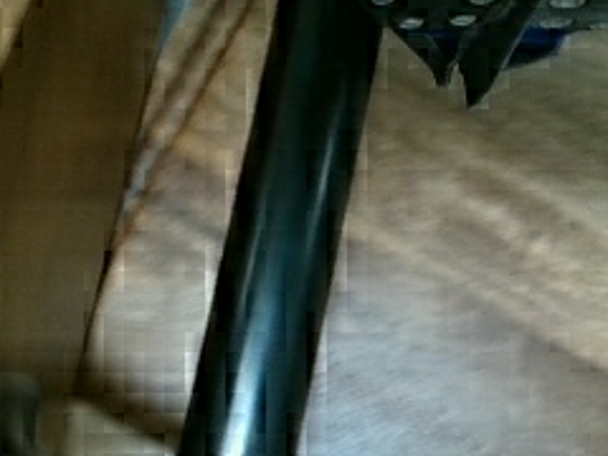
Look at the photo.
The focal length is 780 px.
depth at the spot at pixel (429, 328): 20.8 centimetres
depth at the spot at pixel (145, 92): 21.6 centimetres
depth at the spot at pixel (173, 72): 22.3 centimetres
